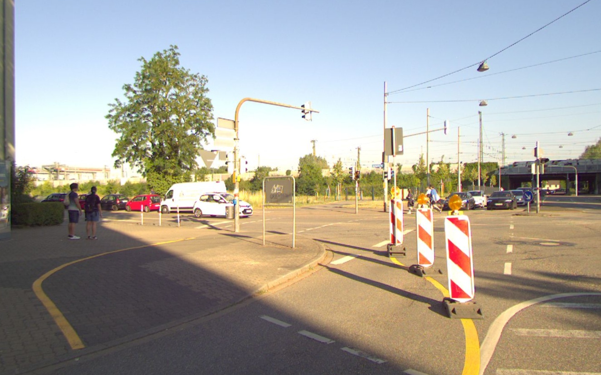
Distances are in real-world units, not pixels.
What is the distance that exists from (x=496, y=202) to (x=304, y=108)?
19.5 meters

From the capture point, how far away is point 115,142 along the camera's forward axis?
1689 inches

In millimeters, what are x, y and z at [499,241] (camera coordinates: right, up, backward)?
(5280, -1398, -12650)

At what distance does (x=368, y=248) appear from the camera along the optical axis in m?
11.8

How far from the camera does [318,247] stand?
1152 cm

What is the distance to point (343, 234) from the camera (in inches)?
610

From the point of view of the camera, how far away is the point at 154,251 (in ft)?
34.4

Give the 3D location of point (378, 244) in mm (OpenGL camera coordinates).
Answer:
(2108, -1519, -12675)

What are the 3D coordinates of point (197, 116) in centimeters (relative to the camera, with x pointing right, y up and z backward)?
(-1001, 663, -4284)

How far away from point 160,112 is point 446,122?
2586cm

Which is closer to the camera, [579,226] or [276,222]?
[579,226]

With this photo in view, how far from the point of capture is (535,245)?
11834 millimetres

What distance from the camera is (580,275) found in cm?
821

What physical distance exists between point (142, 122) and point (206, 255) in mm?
35125

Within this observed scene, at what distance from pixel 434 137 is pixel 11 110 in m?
43.1

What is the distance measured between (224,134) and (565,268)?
12.1 meters

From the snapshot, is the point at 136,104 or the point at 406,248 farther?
the point at 136,104

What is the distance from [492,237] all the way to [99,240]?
11.4 metres

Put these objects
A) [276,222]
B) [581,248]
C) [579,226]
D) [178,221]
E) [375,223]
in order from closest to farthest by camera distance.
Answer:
[581,248]
[579,226]
[375,223]
[276,222]
[178,221]

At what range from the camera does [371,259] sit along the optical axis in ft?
33.1

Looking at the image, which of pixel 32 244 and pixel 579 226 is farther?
pixel 579 226

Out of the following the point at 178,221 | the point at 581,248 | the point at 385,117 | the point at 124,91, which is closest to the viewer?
the point at 581,248

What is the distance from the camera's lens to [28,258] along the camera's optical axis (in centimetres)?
914
